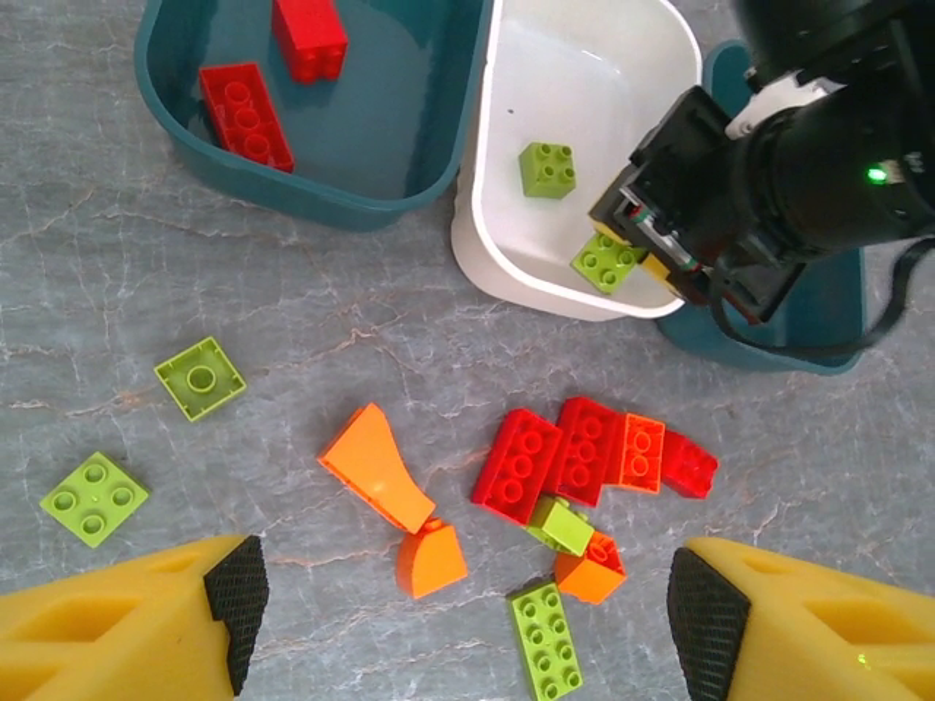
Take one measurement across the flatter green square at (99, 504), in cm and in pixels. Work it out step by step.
Actual size ≈ 3.1 cm
Edges: (70, 474), (118, 523)
Apparent size = √((118 − 70)² + (523 − 474)²) = 69 px
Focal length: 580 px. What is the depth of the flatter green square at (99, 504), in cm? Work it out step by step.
Depth = focal length × actual size ÷ apparent size = 580 × 3.1 ÷ 69 = 26.1 cm
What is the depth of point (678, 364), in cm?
43.3
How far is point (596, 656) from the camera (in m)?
0.36
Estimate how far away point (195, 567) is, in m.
0.08
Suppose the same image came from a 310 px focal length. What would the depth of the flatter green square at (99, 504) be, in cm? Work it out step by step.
Depth = focal length × actual size ÷ apparent size = 310 × 3.1 ÷ 69 = 13.9 cm
